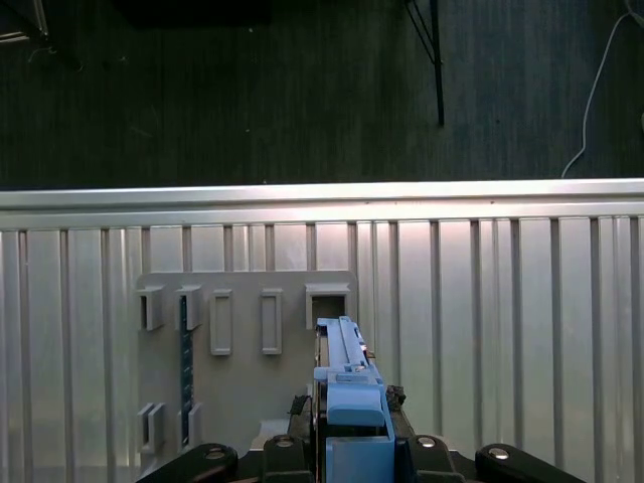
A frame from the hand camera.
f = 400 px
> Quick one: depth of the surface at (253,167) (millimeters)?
1192 mm
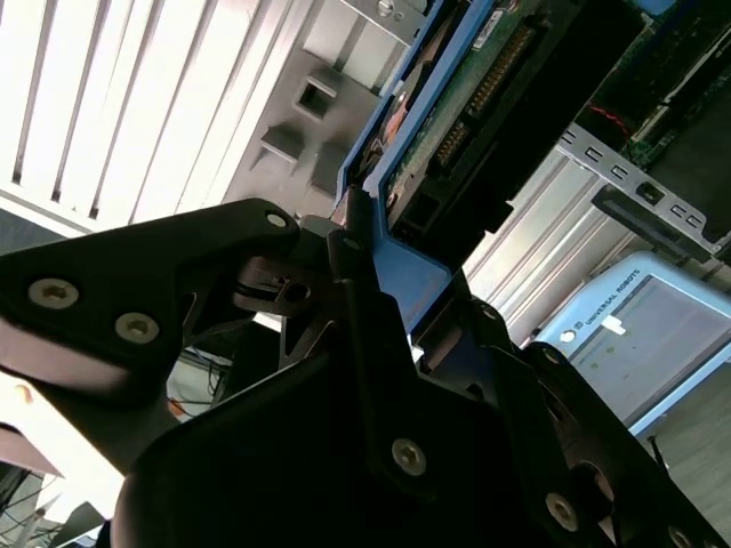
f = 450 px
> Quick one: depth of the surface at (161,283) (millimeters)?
80 mm
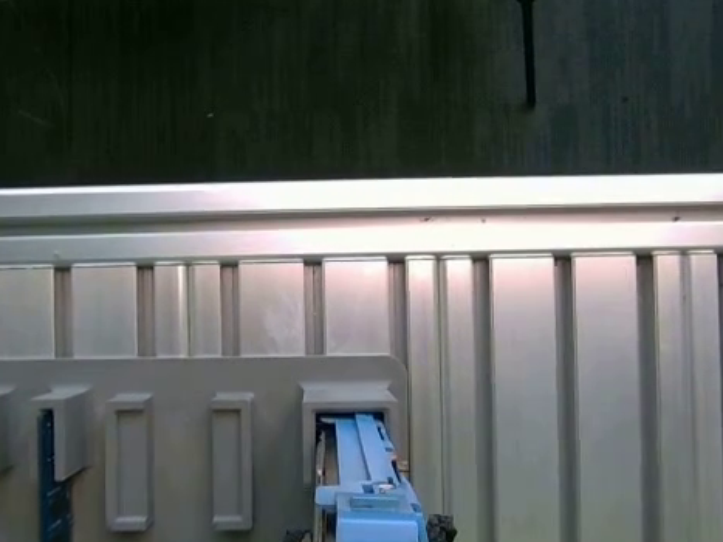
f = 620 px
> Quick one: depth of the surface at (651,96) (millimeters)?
1172 mm
